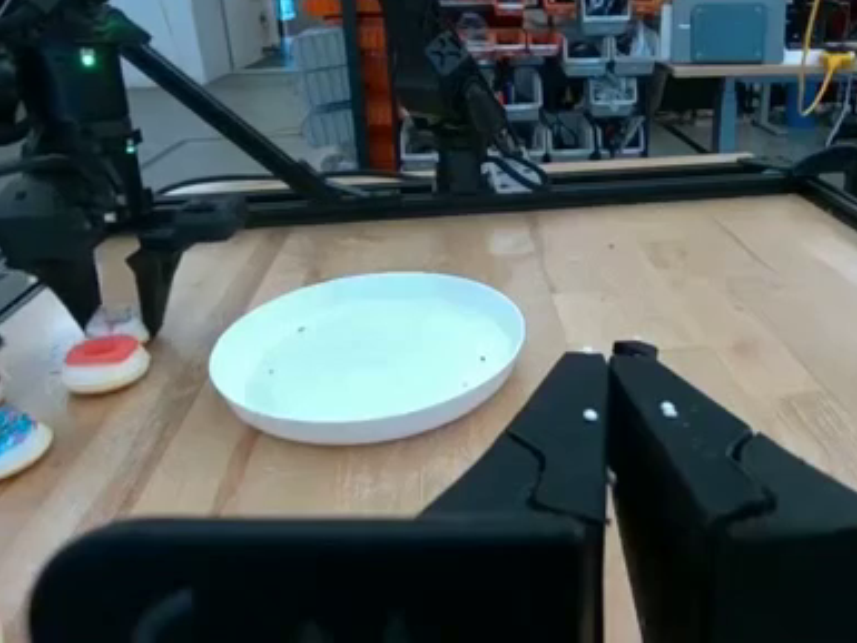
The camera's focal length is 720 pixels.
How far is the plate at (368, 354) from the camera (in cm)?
43.2
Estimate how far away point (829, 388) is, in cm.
42.8
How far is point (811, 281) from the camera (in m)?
0.572
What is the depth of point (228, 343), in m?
0.460
